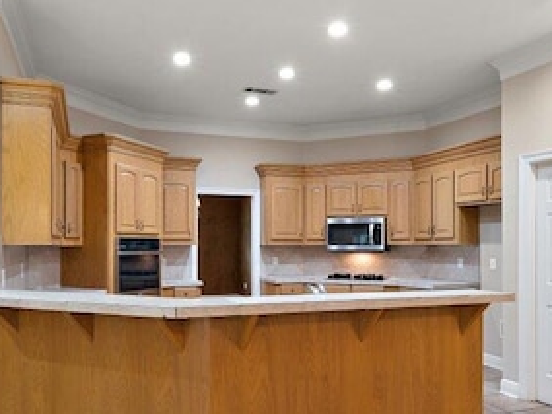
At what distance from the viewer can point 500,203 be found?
5560mm

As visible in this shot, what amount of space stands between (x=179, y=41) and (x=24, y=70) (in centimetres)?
131

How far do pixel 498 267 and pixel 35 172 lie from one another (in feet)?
14.6

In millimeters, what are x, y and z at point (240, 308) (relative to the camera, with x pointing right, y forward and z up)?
(-168, 2510, -476)

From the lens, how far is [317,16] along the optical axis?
157 inches

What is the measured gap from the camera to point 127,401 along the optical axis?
2.80m

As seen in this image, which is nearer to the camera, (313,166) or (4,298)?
(4,298)

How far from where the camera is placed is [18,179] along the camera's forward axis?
3.44m

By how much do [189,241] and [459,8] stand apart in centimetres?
393

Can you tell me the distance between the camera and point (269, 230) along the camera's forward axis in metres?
7.03

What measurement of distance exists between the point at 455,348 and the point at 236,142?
4.54 metres

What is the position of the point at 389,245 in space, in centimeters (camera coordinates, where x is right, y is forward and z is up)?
(138, 666, -49)

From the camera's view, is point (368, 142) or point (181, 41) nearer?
point (181, 41)

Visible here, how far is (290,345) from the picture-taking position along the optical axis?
277 centimetres

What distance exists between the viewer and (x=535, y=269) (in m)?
4.48

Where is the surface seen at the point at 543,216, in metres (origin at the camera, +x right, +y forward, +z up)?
(2.15, 4.45, -0.09)

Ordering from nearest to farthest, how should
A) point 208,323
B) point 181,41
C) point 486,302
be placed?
point 208,323
point 486,302
point 181,41

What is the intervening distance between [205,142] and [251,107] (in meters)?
0.89

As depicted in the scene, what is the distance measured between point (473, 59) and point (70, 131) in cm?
382

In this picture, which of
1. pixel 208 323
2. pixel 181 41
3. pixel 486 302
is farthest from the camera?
pixel 181 41

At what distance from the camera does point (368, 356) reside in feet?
9.66

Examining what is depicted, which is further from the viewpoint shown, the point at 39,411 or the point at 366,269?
the point at 366,269

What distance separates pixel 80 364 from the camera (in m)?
2.96
